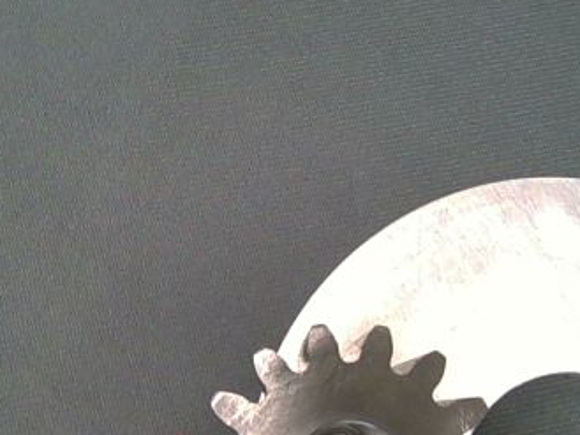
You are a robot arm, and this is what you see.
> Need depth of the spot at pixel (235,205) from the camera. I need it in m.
Roughly 0.154 meters from the viewpoint.
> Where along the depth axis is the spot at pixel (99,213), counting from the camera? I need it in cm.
That's 15.1 centimeters.
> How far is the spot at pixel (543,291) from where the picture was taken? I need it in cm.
14.6 centimeters.
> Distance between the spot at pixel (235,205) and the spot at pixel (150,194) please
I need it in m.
Approximately 0.019 meters.
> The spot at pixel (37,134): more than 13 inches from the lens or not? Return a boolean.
False
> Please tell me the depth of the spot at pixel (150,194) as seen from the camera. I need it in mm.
About 153 millimeters.
